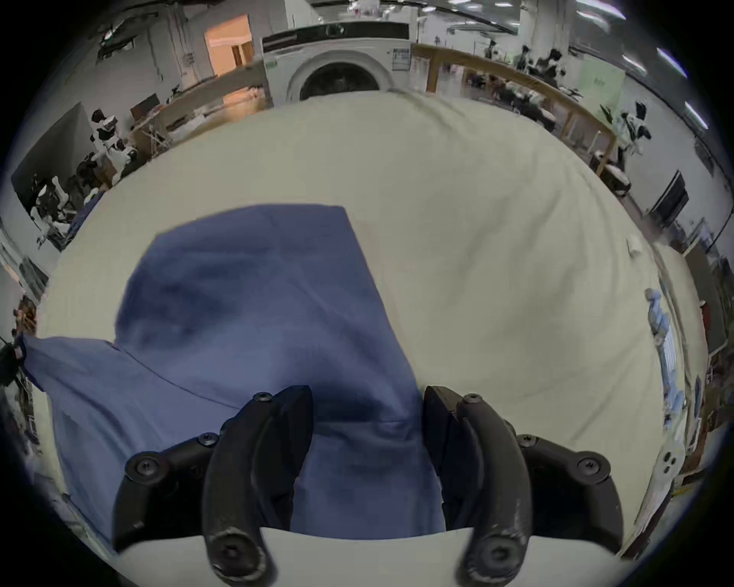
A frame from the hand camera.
the spot at pixel column 353, row 162 depth (from camera) (millimetres): 199
camera depth of the spot at pixel column 308, row 248 (millimetres): 148
estimated depth of the spot at pixel column 228, row 249 (millimetres): 146
the spot at pixel column 452, row 124 distance from viewpoint (millimetres): 261
